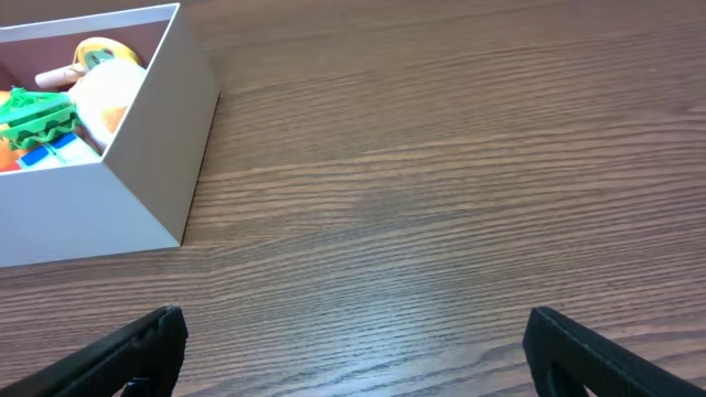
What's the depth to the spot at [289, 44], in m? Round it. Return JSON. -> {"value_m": 0.42}
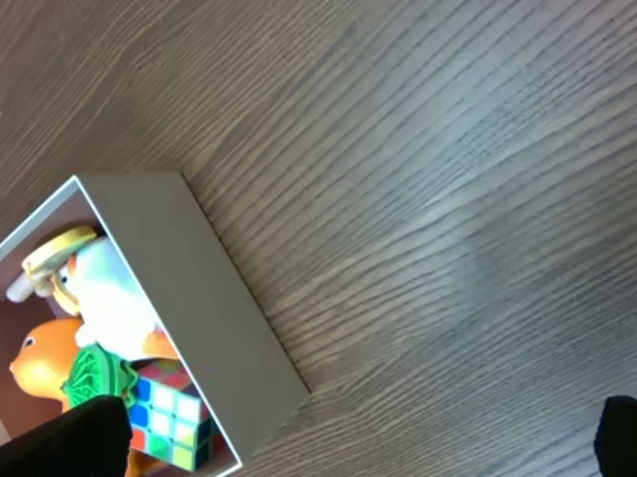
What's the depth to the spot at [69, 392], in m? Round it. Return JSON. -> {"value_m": 0.34}
